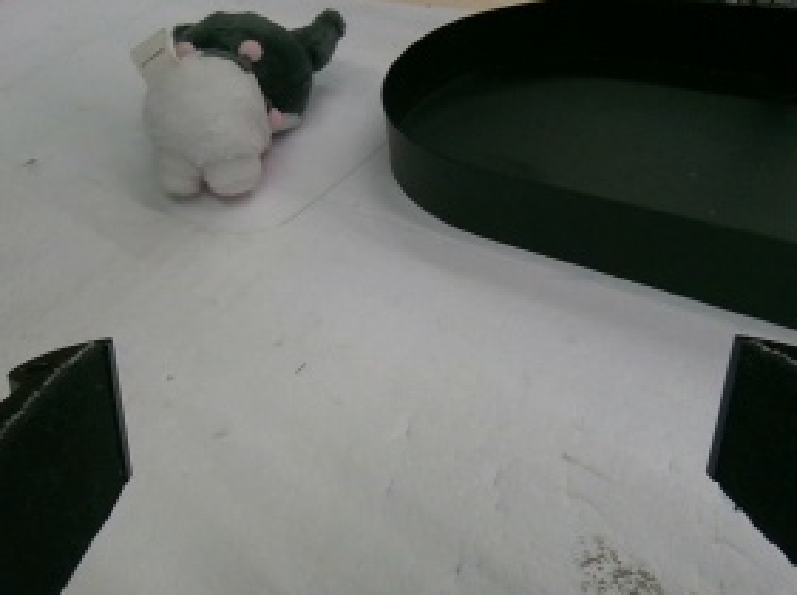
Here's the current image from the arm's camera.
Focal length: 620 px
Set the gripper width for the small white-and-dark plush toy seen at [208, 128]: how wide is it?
roughly 49 millimeters
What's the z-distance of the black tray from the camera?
It's 250 millimeters away.
